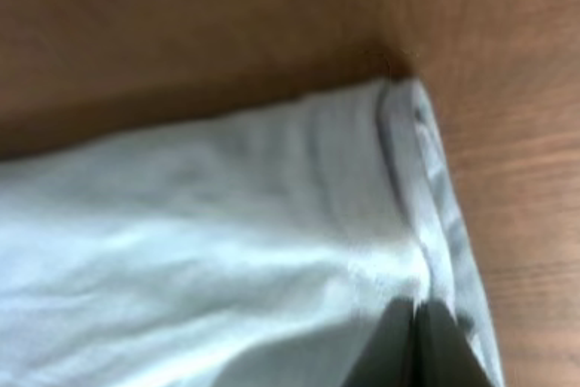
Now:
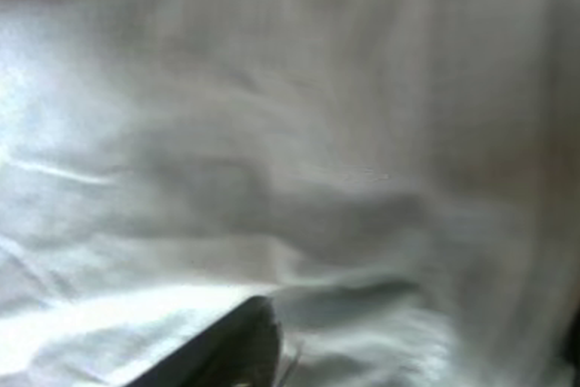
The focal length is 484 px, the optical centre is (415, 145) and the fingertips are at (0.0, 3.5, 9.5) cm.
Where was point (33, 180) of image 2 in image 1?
[11, 316]
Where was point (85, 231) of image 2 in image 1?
[70, 346]
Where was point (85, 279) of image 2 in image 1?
[80, 383]
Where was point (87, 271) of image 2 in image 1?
[81, 376]
